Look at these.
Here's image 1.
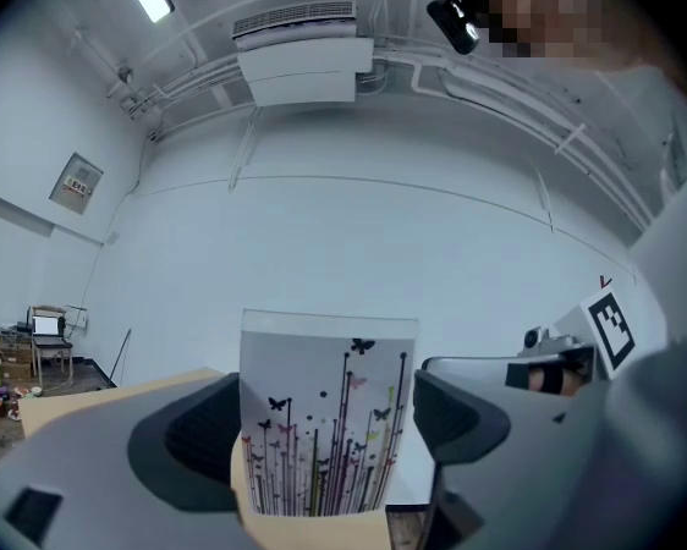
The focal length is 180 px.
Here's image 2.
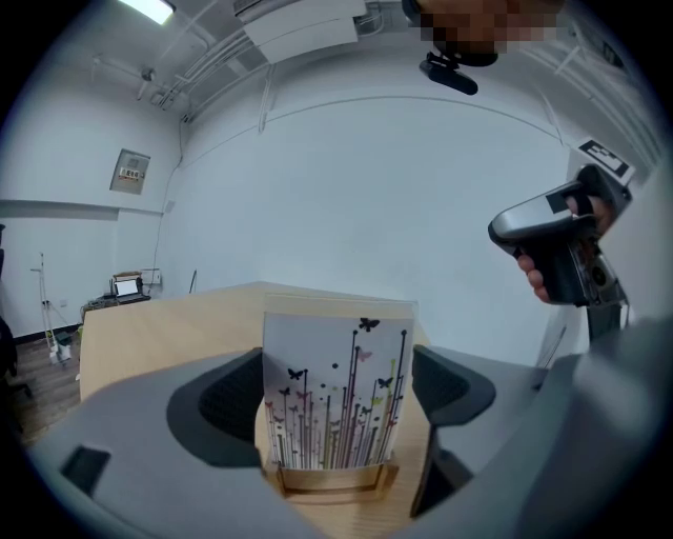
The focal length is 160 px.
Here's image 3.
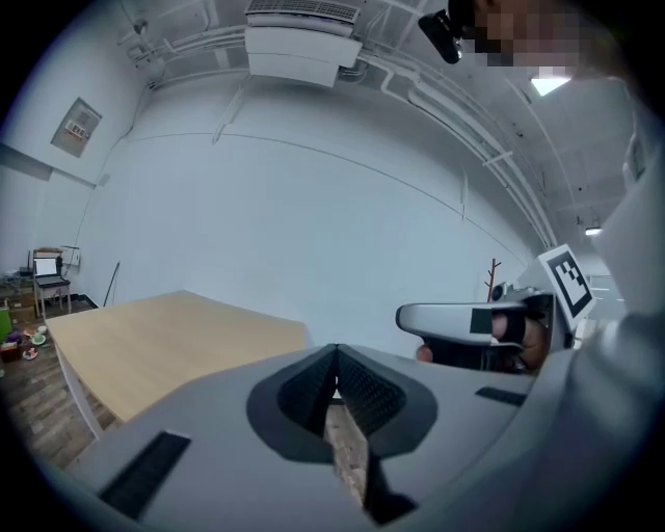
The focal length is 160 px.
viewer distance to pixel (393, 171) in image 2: 0.81 m
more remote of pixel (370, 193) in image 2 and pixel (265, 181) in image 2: pixel (265, 181) in image 2
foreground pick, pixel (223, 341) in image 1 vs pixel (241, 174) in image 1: pixel (223, 341) in image 1
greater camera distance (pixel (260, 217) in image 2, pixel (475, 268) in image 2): pixel (260, 217) in image 2
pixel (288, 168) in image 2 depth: 0.99 m
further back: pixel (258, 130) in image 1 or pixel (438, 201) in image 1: pixel (258, 130) in image 1
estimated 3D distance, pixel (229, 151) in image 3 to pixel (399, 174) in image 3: 1.52 m
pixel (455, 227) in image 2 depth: 0.74 m
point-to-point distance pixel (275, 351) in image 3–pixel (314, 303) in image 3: 0.53 m
